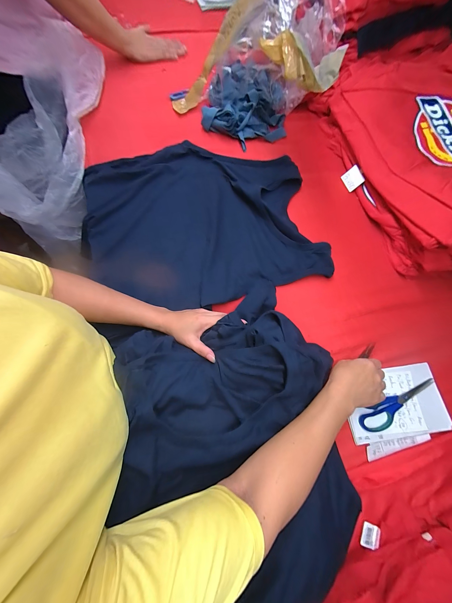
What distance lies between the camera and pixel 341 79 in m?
0.558

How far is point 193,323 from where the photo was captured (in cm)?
38.2

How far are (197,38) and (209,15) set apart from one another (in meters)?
0.255

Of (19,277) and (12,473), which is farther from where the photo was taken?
(19,277)

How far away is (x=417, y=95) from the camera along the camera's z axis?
49.7 cm

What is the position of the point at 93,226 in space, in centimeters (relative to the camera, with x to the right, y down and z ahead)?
(-30.1, -17.1, 47.8)

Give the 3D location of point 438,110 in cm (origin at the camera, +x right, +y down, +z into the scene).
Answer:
(49.7, -44.7, 49.3)

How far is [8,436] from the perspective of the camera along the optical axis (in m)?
0.155

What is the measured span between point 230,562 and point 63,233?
83.5cm

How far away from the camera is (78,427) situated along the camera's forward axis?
203 mm

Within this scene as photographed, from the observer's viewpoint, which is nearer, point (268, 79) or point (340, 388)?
point (340, 388)

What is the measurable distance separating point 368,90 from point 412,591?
95.3 cm

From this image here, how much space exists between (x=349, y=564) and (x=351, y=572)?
0.011m

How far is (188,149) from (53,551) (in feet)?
2.273

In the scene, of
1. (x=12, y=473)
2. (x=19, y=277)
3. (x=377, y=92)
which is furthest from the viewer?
(x=377, y=92)

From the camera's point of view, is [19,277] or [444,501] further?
[444,501]

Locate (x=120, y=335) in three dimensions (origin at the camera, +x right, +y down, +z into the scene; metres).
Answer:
(-0.205, 0.066, 0.411)

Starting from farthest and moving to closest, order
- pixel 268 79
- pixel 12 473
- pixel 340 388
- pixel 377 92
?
pixel 268 79
pixel 377 92
pixel 340 388
pixel 12 473

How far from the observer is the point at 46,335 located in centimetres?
21.8

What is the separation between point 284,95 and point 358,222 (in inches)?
16.40

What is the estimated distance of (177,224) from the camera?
511 millimetres

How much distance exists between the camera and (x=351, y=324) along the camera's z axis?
1.531 feet

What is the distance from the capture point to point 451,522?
37.1cm
